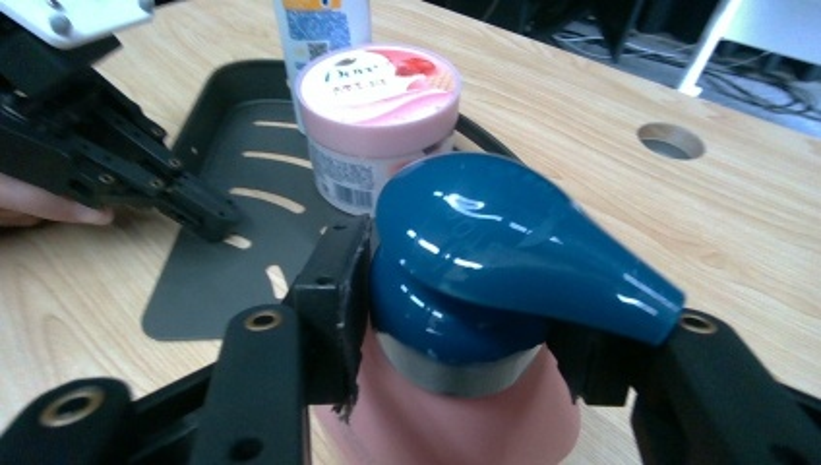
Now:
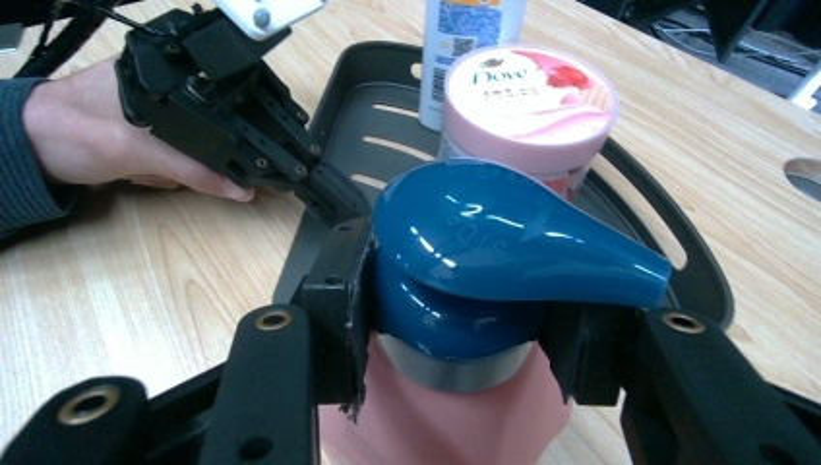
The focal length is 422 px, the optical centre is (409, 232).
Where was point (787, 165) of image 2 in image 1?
[640, 131]
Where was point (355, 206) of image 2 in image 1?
[223, 214]
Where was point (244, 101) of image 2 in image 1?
[83, 120]
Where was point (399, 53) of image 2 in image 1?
[274, 69]
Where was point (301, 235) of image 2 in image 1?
[175, 252]
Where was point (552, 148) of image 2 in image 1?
[397, 128]
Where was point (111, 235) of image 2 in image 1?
out of view
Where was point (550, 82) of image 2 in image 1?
[399, 72]
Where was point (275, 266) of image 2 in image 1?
[146, 287]
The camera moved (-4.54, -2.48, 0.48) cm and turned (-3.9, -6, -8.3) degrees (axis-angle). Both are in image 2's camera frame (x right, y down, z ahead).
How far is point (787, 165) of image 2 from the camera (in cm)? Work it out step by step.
Match in image 1: (640, 131)
Lens distortion: small
Corrected for the turn = (640, 131) rotated by (3.9, 6, 8.3) degrees = (722, 133)
Parallax in x = 722 - 787 = -65 px
Pixels from centre = 722 - 409 = 313 px
Depth = (focal length * move right - pixels from centre * move ahead) / parallax = (422 * (-4.54) - 313 * 0.48) / (-65) = (-1915.88 - 150.24) / (-65) = -2066.12 / (-65) = 31.8 cm
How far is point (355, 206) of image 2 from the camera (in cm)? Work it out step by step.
Match in image 1: (223, 214)
Lens distortion: small
Corrected for the turn = (223, 214) rotated by (3.9, 6, 8.3) degrees = (279, 164)
Parallax in x = 279 - 355 = -76 px
Pixels from centre = 279 - 409 = -130 px
Depth = (focal length * move right - pixels from centre * move ahead) / parallax = (422 * (-4.54) - (-130) * 0.48) / (-76) = (-1915.88 - (-62.4)) / (-76) = -1853.48 / (-76) = 24.4 cm
